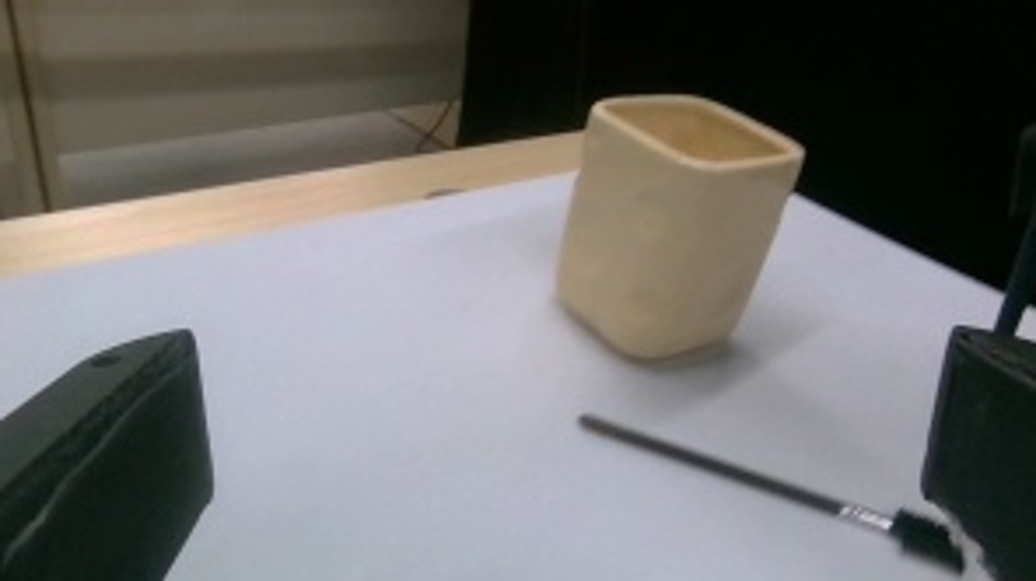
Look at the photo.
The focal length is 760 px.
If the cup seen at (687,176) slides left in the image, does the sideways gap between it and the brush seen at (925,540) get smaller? no
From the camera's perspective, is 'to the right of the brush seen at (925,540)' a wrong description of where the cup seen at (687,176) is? yes
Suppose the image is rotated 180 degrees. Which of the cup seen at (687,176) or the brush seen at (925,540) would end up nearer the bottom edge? the cup
